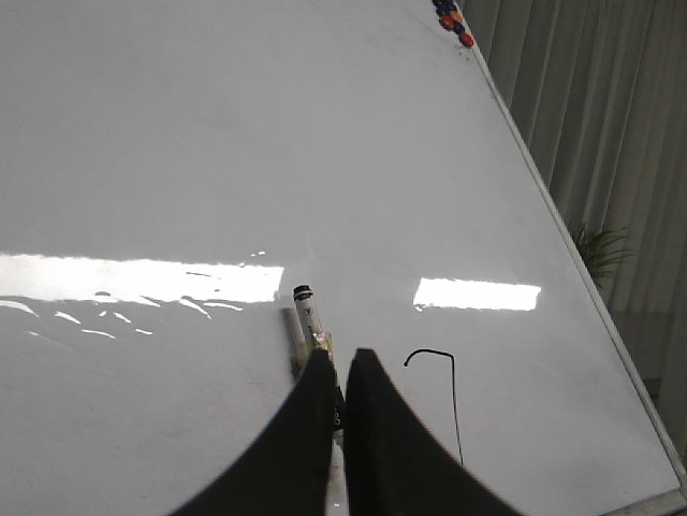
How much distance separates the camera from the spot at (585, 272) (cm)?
Somewhere near 72.4cm.

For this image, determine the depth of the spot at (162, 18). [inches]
That's 19.0in.

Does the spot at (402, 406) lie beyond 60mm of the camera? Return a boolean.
true

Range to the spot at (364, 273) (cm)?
Maybe 48.0cm.

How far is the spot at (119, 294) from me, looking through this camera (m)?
About 0.346m.

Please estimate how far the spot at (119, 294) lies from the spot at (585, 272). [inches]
Around 23.9in, point to point.

